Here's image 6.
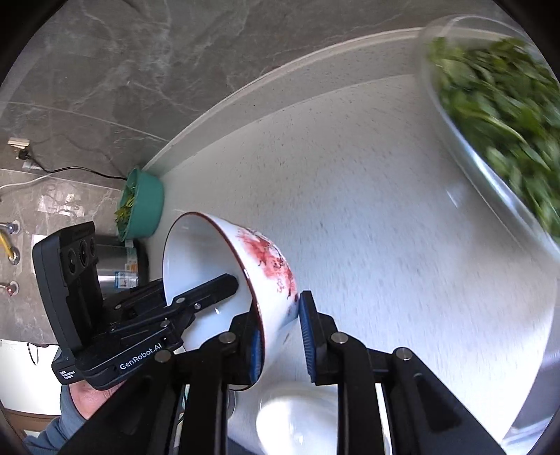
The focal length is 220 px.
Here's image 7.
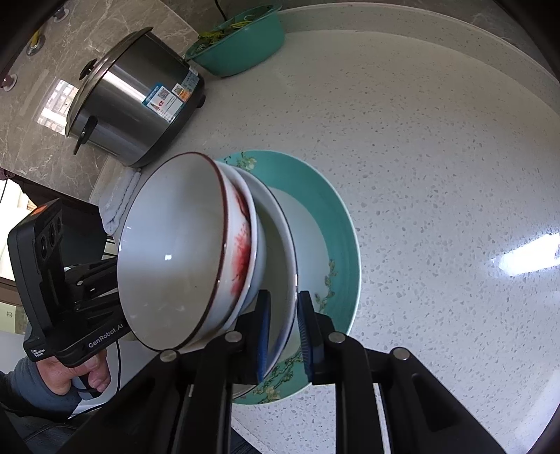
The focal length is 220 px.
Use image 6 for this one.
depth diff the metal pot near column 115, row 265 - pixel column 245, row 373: 32.7 centimetres
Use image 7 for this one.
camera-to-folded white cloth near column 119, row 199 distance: 33.2 centimetres
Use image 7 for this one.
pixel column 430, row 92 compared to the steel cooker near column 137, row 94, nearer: Pixel column 430, row 92
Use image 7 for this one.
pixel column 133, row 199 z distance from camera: 33.4 centimetres
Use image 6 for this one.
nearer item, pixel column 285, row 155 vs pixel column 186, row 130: Pixel column 285, row 155
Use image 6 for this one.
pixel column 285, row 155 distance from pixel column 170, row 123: 23.7 centimetres
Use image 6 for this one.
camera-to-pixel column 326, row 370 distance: 6.6 centimetres
